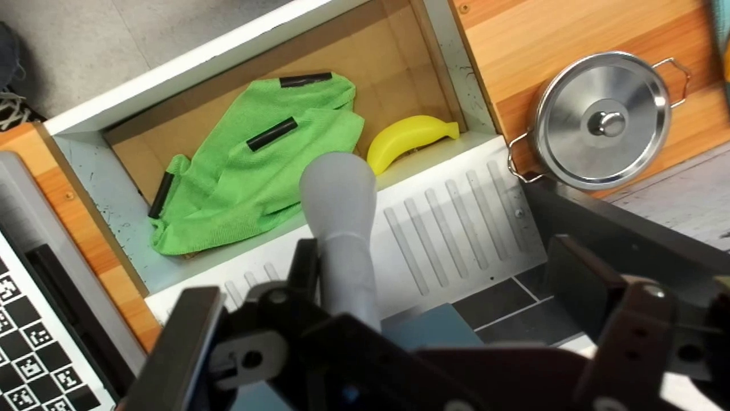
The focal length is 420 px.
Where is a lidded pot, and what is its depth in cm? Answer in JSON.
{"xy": [601, 120], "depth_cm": 29.5}
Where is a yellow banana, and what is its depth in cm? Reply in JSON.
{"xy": [408, 140], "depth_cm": 40.3}
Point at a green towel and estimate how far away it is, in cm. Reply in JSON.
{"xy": [274, 160], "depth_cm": 40.1}
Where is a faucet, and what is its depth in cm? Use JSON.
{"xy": [342, 199], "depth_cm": 18.5}
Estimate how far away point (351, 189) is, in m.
0.191
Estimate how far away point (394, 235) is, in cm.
35.0
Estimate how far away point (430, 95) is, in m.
0.412
